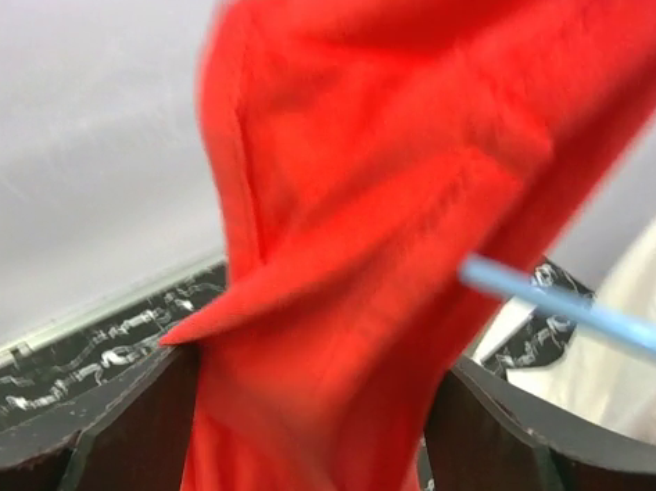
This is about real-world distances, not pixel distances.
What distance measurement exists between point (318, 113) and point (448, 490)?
3.11 inches

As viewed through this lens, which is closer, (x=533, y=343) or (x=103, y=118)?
(x=103, y=118)

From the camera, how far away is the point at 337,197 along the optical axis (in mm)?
101

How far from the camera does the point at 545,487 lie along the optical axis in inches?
2.57

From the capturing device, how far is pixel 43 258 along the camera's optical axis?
2.007 ft

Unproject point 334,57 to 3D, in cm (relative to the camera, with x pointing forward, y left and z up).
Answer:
(9.7, -0.1, 3.3)

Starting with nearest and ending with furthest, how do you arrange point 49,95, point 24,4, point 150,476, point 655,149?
point 150,476, point 24,4, point 49,95, point 655,149

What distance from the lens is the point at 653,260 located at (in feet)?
1.518

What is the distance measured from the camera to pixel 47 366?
576mm

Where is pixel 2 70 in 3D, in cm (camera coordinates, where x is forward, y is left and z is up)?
(47.6, 28.9, 15.6)

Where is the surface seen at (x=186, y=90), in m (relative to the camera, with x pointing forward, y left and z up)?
(0.613, 0.159, 0.173)

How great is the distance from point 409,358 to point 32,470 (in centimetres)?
7.3

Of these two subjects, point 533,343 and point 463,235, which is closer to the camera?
point 463,235

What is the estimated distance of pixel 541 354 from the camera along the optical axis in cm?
67.3

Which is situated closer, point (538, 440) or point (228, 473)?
point (538, 440)

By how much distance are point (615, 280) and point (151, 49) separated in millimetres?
507

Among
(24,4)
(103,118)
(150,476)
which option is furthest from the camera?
(103,118)

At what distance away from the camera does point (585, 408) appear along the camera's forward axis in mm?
519

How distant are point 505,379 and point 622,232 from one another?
0.248m

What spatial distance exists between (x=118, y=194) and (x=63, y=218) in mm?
67

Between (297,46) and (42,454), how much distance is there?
0.248ft

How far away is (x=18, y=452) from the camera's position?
66 millimetres

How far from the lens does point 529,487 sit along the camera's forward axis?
0.070 meters
